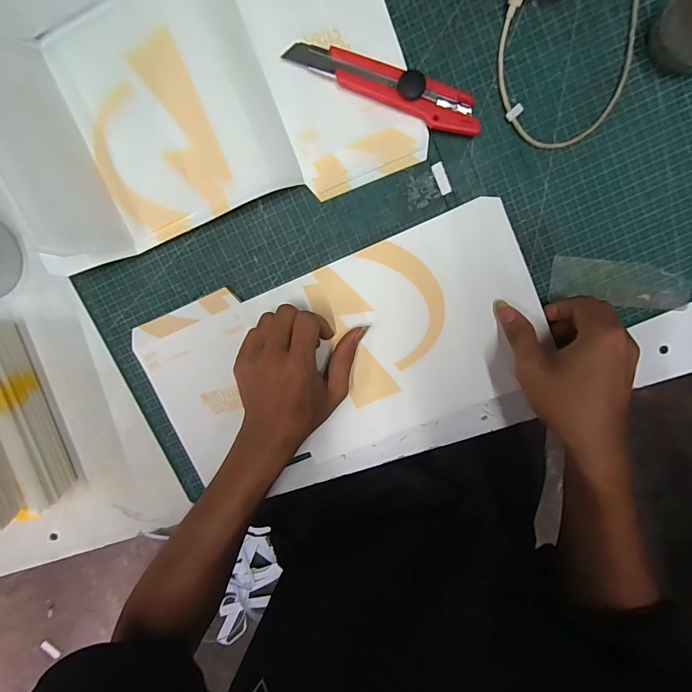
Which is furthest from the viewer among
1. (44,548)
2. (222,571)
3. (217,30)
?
(44,548)

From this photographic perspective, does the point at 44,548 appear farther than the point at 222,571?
Yes

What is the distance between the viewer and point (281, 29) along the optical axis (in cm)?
30.8

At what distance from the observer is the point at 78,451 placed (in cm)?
39.4

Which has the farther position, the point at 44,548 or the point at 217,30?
the point at 44,548

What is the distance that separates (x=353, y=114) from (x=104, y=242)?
0.784 ft

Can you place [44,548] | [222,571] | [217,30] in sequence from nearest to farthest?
[217,30], [222,571], [44,548]

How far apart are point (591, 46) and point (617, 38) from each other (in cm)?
2.0

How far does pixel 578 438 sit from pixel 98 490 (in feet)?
1.53

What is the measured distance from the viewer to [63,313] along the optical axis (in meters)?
0.36

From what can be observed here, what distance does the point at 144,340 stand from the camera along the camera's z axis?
354mm

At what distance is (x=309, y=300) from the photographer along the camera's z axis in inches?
13.60

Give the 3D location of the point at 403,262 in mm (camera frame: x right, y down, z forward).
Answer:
(51, -76, 337)

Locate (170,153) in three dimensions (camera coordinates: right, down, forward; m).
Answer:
(-0.148, -0.163, 0.316)

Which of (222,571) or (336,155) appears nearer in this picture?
(336,155)

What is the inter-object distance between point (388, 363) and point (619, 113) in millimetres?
292

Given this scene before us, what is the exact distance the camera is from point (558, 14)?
311 millimetres

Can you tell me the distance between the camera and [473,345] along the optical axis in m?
0.35

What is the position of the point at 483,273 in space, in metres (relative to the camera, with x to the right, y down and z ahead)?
(0.123, -0.066, 0.336)

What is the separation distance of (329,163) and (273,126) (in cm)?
5.5

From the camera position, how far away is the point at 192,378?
1.195 feet

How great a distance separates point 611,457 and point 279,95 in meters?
0.39

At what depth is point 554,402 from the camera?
281 millimetres
